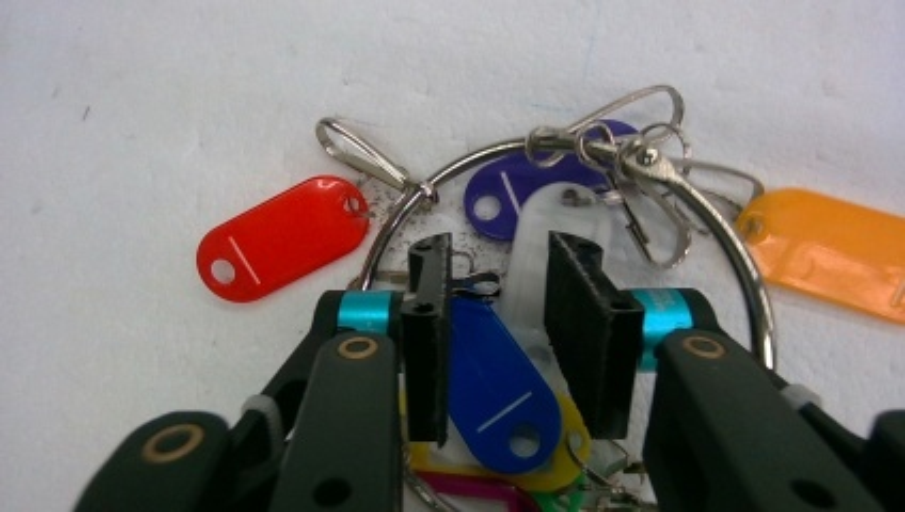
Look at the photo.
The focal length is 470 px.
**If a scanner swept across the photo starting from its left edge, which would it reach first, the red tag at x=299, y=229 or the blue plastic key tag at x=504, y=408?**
the red tag

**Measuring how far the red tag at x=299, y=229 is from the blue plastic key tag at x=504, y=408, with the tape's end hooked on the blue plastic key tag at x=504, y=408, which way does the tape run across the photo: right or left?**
left

